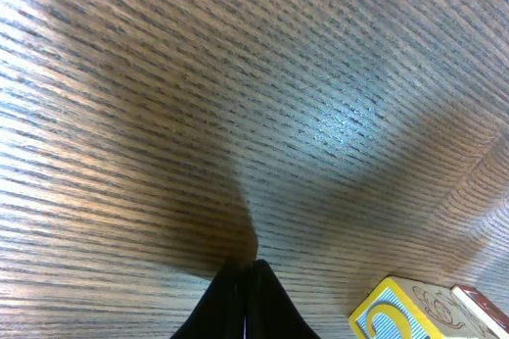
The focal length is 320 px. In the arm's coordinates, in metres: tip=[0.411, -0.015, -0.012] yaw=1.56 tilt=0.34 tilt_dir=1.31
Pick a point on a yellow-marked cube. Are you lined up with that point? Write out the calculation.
Yellow-marked cube: pixel (401, 309)
Where the gripper would land: (240, 266)
Error right in the image ≈ 0.061 m
Error up in the image ≈ -0.031 m
Image right, in the arm's axes = (cos(yaw), sin(yaw)) = (cos(1.56), sin(1.56)) = (0.011, 1.000)
Image up, in the arm's axes = (-sin(yaw), cos(yaw)) = (-1.000, 0.011)
Move = error right · image right + error up · image up = 0.061 · (0.011, 1.000) + (-0.031) · (-1.000, 0.011) = (0.032, 0.061) m
New position = tip + move = (0.411, -0.015) + (0.032, 0.061) = (0.443, 0.046) m
Length of the move = √(0.032² + 0.061²) = 0.069 m
Lined up (within 0.02 m)? 0.069 ≥ 0.02, so no
